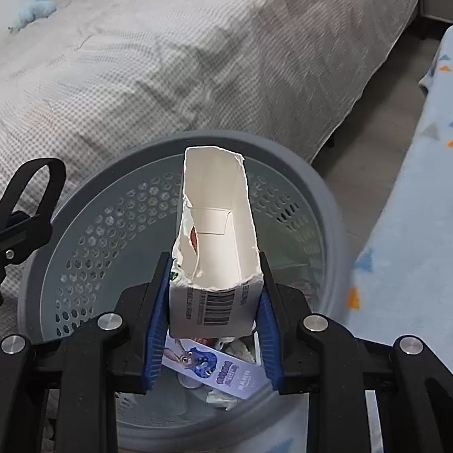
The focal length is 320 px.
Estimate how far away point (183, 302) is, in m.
0.094
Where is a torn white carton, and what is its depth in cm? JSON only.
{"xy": [216, 271], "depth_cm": 9.6}
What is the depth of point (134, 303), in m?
0.089
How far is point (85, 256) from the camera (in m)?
0.305
